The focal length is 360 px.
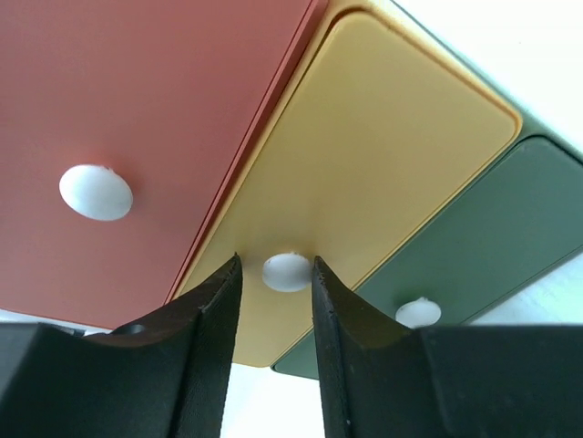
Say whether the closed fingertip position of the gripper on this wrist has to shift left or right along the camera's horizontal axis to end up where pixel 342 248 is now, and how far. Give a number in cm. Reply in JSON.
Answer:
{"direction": "right", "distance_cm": 2.7}

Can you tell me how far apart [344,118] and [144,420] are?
9.1 centimetres

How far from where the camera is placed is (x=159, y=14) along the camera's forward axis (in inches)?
3.44

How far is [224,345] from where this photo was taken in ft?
0.34

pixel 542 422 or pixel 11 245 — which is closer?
pixel 542 422

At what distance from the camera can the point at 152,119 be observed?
10.6 centimetres

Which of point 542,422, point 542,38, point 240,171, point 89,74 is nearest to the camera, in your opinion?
point 542,422

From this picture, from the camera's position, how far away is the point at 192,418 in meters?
0.07

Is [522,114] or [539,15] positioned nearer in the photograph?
[522,114]

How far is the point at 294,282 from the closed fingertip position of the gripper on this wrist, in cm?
1.1

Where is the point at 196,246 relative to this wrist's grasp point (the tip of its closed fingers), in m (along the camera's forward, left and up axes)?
(-0.005, 0.032, 0.008)

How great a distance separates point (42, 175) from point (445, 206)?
0.14m

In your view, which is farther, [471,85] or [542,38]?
[542,38]

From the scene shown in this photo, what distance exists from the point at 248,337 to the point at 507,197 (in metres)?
0.14

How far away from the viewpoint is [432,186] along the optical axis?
0.416 feet

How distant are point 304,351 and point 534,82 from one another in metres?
0.21

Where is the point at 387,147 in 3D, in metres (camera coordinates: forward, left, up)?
(0.116, -0.031, 0.025)

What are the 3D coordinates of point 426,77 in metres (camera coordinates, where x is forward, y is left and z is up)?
(0.101, -0.038, 0.042)

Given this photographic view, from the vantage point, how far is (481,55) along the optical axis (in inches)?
10.21

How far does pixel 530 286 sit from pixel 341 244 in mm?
101

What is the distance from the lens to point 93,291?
15.9cm

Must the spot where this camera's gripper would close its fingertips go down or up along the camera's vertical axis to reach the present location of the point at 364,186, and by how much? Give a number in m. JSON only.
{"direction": "up", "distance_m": 0.030}

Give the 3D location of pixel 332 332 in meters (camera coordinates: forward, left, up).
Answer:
(0.074, -0.009, -0.022)

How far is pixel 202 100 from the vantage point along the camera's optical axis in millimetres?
103

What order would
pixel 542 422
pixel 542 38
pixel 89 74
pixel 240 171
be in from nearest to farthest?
pixel 542 422 < pixel 89 74 < pixel 240 171 < pixel 542 38

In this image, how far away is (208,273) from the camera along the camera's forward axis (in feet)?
0.51

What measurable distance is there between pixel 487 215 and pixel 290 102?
92 millimetres
